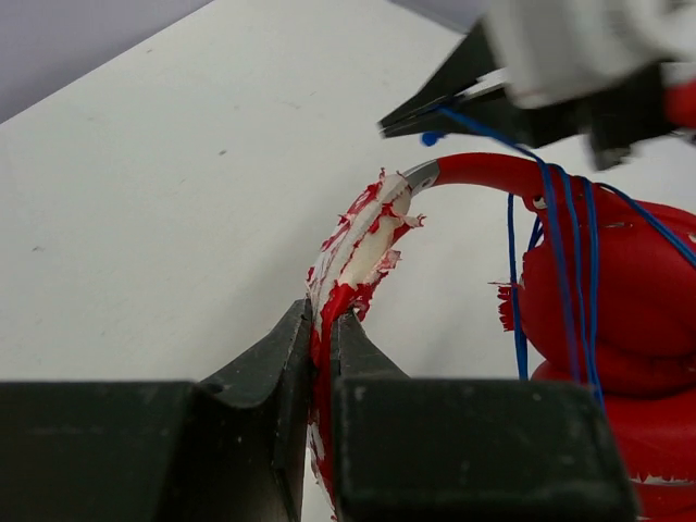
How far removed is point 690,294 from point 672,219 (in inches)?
1.10

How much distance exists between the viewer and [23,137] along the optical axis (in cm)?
46.8

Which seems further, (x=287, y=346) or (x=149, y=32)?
(x=149, y=32)

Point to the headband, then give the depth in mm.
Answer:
(364,234), 136 mm

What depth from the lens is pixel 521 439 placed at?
3.0cm

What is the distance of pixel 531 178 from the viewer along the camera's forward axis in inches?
6.47

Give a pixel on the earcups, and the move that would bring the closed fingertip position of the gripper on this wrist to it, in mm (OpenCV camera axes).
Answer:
(625, 315), offset (115, 3, 12)

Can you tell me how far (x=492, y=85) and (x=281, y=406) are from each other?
0.168 meters

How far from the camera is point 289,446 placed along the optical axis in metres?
0.079

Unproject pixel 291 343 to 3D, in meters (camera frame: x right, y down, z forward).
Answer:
(-0.011, 0.019, 0.102)

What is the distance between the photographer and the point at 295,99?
53.2 cm

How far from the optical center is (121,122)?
1.610 ft

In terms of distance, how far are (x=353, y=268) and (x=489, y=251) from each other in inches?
13.71

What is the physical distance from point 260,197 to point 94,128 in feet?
0.704

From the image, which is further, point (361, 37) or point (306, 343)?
point (361, 37)

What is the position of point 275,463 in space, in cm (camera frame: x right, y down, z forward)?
(-1.0, 3.0, 6.5)

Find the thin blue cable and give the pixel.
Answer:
(576, 250)

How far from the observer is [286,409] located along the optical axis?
76 mm

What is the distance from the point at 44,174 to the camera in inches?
17.62

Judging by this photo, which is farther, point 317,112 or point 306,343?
point 317,112
